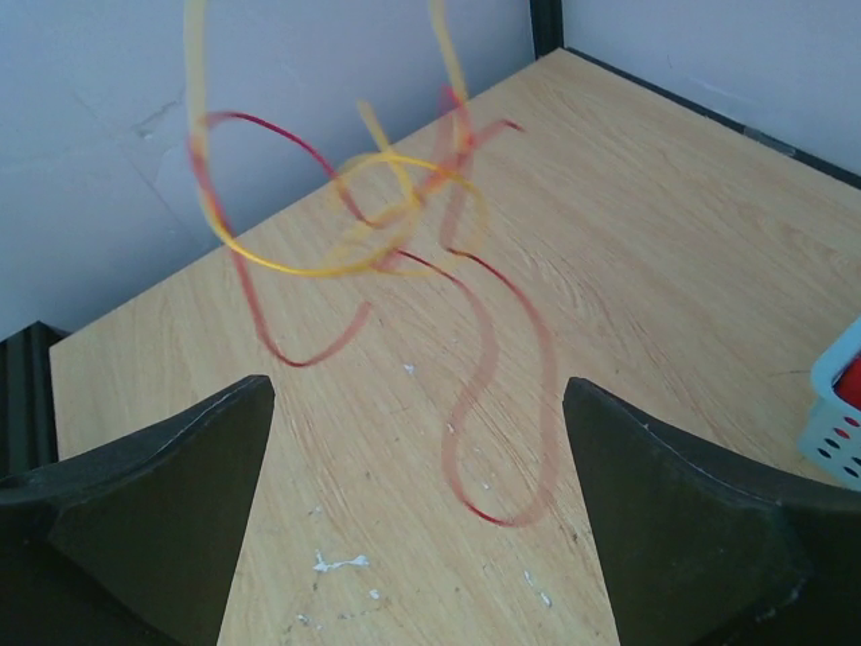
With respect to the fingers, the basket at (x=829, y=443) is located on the right.
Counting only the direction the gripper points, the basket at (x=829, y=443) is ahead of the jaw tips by 5.7 centimeters.
